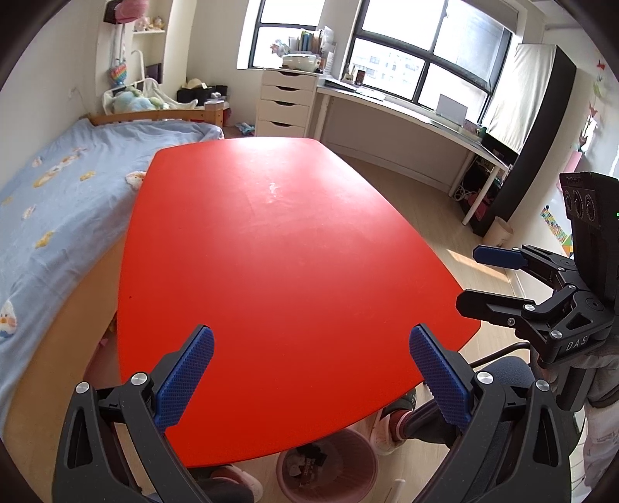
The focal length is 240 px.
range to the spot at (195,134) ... 73.4cm
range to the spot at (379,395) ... 22.5cm
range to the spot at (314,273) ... 32.9cm
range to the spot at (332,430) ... 19.2cm
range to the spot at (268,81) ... 113.3cm
